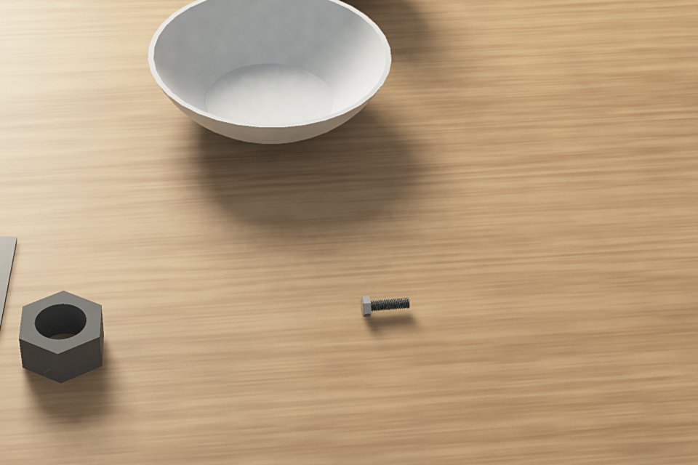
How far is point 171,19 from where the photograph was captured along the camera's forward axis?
994 millimetres

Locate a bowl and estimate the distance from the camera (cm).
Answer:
(269, 66), 101.9 cm

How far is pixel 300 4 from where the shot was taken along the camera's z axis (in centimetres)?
102.2

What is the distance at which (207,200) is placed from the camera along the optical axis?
92.9 centimetres

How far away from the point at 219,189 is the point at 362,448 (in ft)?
0.665

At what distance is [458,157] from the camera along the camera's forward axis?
966 millimetres

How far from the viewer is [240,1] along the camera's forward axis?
102.0 centimetres

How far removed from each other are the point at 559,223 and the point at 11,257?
0.964 feet

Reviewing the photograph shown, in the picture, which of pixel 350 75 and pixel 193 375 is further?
pixel 350 75

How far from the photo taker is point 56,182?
93.6 centimetres

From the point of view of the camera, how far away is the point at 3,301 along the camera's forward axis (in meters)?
0.859

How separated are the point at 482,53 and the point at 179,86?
19.2cm

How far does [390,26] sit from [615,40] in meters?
0.141

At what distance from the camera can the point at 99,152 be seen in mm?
957

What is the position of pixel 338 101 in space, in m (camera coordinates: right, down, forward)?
(-0.006, -0.077, 0.992)

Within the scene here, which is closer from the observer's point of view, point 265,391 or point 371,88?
point 265,391

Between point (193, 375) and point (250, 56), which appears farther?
point (250, 56)

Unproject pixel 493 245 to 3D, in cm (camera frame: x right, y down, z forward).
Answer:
(7.7, 0.7, 90.9)
